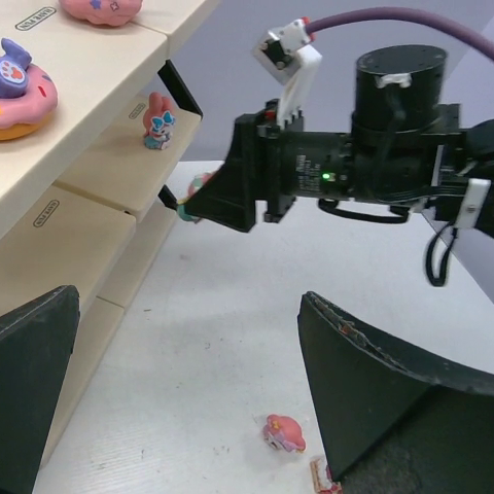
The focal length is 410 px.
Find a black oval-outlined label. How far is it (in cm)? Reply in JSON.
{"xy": [53, 205], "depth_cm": 44.4}
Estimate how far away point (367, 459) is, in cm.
8.7
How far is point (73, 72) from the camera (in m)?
0.235
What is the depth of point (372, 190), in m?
0.312
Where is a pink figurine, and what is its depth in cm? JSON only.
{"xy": [281, 431], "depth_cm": 51.8}
